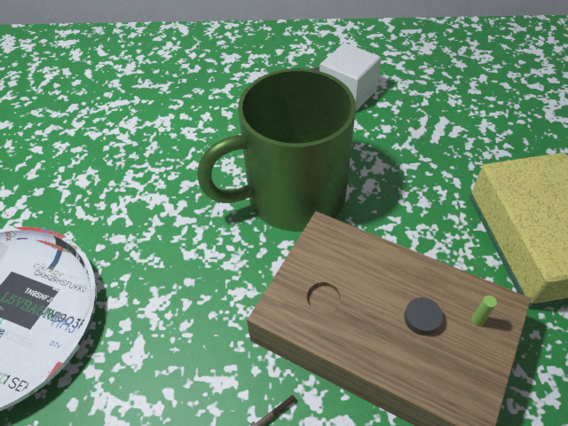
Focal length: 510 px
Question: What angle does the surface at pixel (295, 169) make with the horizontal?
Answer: about 90°

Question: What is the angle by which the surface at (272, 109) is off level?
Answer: about 90°

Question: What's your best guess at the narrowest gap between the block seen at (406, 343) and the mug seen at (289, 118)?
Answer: about 0.6cm

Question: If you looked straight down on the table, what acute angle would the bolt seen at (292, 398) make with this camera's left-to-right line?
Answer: about 37°

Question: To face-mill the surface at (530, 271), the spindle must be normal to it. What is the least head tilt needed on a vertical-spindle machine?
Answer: about 90°

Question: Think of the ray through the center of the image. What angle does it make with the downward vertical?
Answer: about 38°

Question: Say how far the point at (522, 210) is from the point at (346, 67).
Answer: about 19.3cm

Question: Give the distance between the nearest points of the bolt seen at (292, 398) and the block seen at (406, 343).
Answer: about 1.9cm

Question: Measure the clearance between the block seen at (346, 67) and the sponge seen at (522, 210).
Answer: about 13.0cm

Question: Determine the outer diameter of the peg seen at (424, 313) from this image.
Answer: about 2.2cm

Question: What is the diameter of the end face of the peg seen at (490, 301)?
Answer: about 0.7cm

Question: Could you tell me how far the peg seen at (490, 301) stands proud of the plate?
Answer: about 2.5cm

